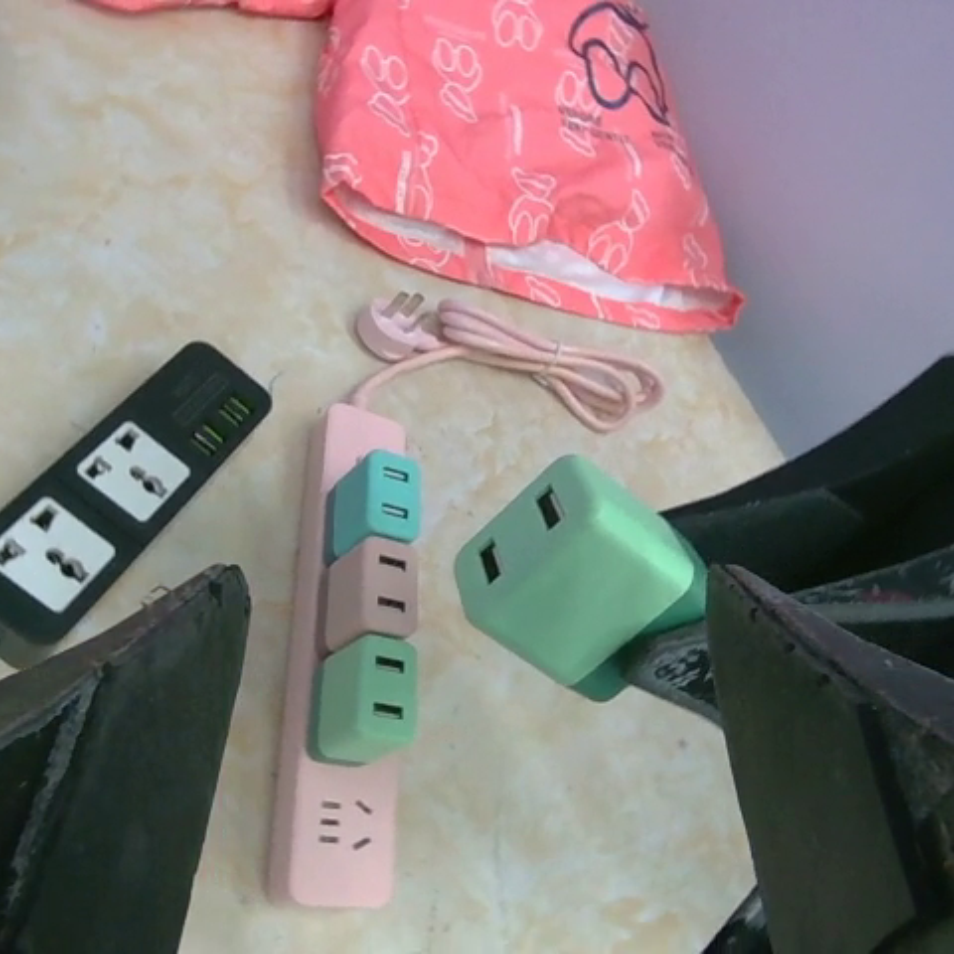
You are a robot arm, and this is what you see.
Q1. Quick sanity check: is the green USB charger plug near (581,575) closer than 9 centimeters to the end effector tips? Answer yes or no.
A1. Yes

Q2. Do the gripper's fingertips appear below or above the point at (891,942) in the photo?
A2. Above

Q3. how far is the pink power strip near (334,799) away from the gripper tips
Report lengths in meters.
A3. About 0.225 meters

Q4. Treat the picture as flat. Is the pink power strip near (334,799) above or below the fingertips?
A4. Below

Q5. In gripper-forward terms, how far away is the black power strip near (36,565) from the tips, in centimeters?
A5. About 9.5 centimeters

